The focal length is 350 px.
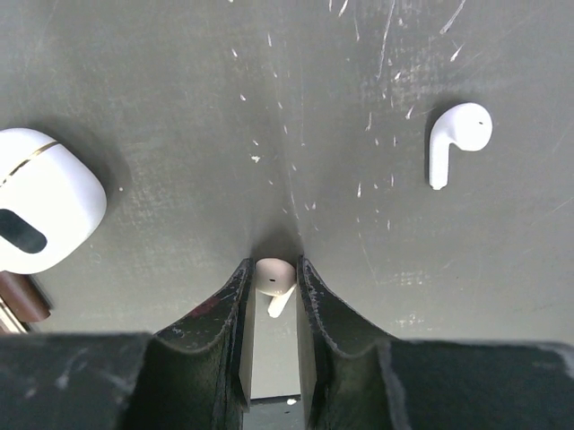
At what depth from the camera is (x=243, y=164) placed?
0.132 m

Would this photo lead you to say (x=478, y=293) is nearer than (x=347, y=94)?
No

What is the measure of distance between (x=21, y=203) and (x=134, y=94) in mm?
52

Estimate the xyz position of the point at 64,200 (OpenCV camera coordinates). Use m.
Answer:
(-0.076, -0.006, 0.119)

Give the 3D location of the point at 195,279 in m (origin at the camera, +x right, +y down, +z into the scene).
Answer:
(-0.041, 0.027, 0.156)

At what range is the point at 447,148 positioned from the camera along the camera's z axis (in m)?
0.123

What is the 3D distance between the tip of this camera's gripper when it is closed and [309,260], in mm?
14

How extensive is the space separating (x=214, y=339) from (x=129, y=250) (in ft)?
0.321

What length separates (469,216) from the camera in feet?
0.460

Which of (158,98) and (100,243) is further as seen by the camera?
(100,243)

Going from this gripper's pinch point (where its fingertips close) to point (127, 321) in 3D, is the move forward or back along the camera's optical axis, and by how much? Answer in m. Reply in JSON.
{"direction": "forward", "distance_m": 0.019}

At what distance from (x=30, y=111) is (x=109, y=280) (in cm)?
7.5

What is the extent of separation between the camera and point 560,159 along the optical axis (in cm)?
12.9

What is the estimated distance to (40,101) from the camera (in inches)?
4.82

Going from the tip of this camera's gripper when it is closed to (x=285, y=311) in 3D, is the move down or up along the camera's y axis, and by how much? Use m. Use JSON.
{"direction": "down", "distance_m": 0.024}

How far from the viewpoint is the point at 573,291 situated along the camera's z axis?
15.7 centimetres

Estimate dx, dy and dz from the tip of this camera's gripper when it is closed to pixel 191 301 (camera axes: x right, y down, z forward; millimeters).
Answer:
(-40, 18, 13)

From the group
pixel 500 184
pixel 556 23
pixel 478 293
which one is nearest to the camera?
pixel 556 23

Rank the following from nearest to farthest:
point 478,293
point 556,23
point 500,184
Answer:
point 556,23, point 500,184, point 478,293

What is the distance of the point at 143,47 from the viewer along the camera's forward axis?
0.114 metres

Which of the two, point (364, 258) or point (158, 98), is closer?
point (158, 98)

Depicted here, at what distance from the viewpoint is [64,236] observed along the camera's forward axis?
0.123m

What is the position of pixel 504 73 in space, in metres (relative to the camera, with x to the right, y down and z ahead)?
(0.073, -0.048, 0.116)

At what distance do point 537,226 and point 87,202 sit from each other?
175mm

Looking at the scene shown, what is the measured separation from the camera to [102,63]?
11.6cm

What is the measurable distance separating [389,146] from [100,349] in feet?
0.381

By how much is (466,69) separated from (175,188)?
0.367 ft
